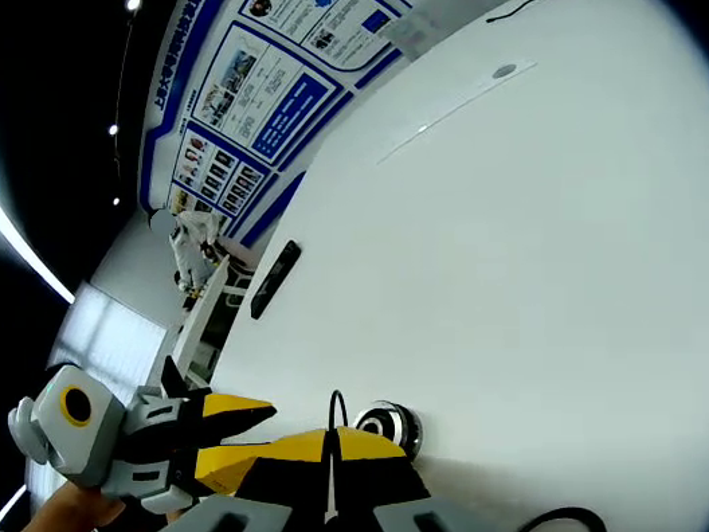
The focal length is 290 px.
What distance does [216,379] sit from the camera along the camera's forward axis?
53.1 cm

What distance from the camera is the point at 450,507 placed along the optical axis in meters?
0.047

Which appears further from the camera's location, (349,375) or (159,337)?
(159,337)

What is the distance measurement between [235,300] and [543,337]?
2.223 meters

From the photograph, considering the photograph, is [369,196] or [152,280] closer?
[369,196]

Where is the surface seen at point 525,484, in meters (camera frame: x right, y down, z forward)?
(0.077, 0.089, 0.077)

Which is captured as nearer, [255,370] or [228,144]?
[255,370]

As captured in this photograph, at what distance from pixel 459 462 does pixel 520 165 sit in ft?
0.673

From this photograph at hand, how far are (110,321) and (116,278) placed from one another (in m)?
0.683

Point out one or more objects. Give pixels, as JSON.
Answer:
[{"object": "thin ring", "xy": [336, 413]}]

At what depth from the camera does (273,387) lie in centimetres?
30.3

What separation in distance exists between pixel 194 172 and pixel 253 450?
357.2 cm

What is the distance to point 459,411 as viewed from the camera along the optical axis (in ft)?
0.418

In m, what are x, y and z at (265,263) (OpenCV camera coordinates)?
(-0.222, -0.007, 0.686)

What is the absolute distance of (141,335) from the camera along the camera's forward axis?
3.171 metres

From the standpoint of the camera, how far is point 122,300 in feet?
10.396

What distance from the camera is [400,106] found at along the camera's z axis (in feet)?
1.731

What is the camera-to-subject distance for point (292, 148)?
2.504 metres
